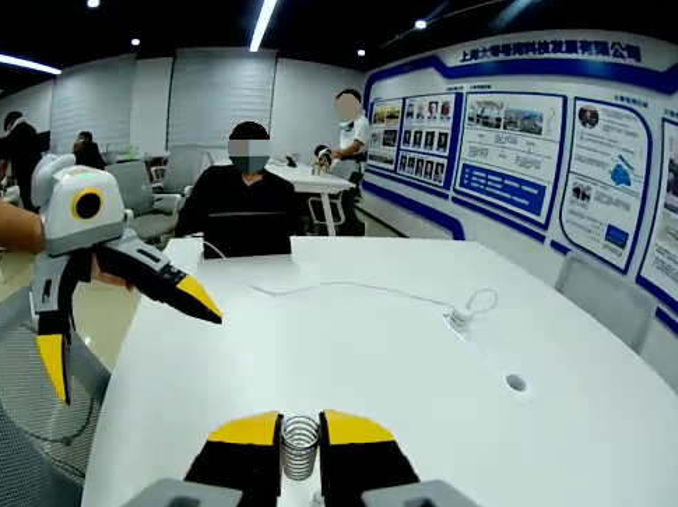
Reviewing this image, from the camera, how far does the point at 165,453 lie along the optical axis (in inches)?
8.28

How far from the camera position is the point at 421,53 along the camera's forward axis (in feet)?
9.907

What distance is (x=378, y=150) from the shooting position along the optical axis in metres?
4.272

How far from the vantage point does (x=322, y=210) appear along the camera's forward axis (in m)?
2.497

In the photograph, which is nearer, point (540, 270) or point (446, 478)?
point (446, 478)

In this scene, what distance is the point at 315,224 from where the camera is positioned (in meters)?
2.566

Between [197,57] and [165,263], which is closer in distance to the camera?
[165,263]

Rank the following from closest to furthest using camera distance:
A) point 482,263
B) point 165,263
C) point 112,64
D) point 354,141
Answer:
point 165,263 → point 482,263 → point 354,141 → point 112,64

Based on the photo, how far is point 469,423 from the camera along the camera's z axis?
31.3cm

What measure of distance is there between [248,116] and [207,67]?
111.9cm

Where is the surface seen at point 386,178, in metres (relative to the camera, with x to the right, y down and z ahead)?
(0.691, -1.077, 4.092)

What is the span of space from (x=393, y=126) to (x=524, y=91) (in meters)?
2.182

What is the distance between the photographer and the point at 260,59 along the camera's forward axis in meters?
3.927

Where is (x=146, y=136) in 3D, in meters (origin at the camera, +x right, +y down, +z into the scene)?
(-2.939, -1.931, 3.642)

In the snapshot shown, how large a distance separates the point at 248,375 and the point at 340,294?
0.287m

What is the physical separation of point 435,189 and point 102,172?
327.8cm

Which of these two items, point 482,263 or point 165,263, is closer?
point 165,263

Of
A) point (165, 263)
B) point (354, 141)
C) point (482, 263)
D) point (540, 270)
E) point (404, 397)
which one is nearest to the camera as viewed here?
point (165, 263)

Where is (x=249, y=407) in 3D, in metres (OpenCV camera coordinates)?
(-0.101, 0.180, 0.300)

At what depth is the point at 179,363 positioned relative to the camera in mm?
340

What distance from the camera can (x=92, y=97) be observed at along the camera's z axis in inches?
117.63

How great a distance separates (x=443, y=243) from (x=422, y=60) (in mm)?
3151

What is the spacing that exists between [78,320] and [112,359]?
53.8 centimetres
